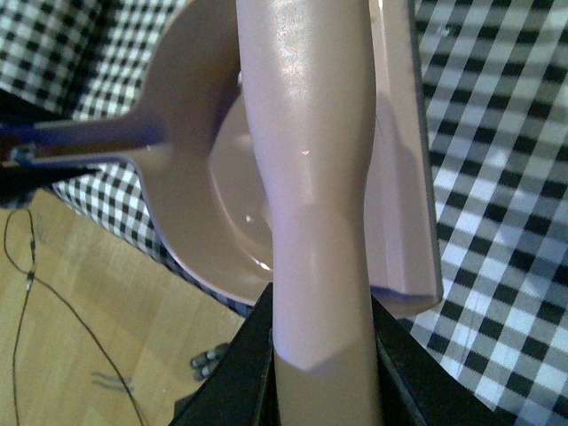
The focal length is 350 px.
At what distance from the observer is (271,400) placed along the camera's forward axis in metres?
0.071

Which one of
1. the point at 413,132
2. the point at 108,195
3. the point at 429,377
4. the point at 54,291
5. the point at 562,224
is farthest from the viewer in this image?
the point at 54,291

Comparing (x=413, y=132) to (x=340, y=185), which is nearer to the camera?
(x=340, y=185)

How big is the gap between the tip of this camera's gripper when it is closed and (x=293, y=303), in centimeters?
2.9

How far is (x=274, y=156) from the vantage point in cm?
8.4

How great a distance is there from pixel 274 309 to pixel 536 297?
17.0 cm

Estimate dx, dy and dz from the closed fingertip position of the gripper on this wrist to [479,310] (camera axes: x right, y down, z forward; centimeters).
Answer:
(9.9, 2.9, 9.2)

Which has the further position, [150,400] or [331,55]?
[150,400]

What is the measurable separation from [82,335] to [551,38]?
1.434m

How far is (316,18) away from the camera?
0.085m

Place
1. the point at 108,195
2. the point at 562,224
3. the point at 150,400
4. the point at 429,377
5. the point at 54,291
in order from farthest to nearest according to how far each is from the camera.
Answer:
1. the point at 54,291
2. the point at 150,400
3. the point at 108,195
4. the point at 562,224
5. the point at 429,377

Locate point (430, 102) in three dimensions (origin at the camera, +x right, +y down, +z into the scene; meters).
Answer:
(0.091, -0.071, 0.218)

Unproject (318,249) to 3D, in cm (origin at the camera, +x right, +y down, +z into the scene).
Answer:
(0.7, 0.7, 7.5)

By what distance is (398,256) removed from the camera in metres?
0.215

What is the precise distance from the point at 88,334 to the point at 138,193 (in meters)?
1.102

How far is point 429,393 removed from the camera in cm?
6.2

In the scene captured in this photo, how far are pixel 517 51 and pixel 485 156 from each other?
2.48 inches

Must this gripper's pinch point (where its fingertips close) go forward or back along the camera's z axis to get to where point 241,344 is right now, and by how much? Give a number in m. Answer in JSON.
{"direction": "back", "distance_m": 0.027}

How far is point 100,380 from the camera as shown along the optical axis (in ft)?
3.794

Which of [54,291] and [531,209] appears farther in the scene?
[54,291]

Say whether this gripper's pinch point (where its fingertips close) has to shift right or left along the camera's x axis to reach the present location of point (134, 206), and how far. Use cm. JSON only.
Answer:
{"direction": "left", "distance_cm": 15.6}

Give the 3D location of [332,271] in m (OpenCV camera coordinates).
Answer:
(0.010, 0.011, 0.073)

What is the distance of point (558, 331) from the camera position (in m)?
0.175

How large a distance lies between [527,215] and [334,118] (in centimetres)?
16.1

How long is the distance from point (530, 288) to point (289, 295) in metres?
0.169

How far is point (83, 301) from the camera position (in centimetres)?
124.1

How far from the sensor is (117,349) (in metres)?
1.133
